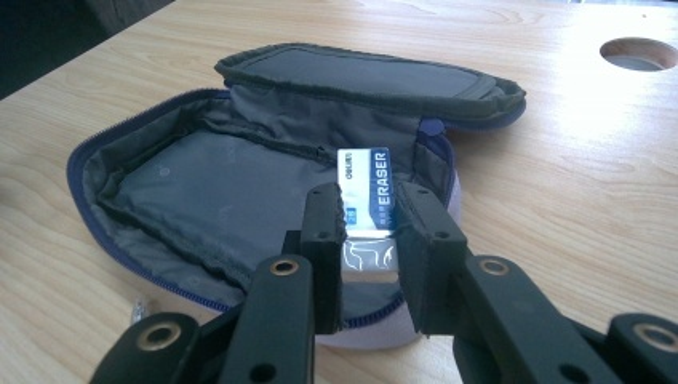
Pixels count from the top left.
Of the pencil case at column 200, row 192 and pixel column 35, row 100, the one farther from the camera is pixel column 35, row 100.
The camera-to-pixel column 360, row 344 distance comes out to 14 cm.
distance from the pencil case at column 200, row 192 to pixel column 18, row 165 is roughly 19 cm
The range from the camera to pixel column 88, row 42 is 101 cm.
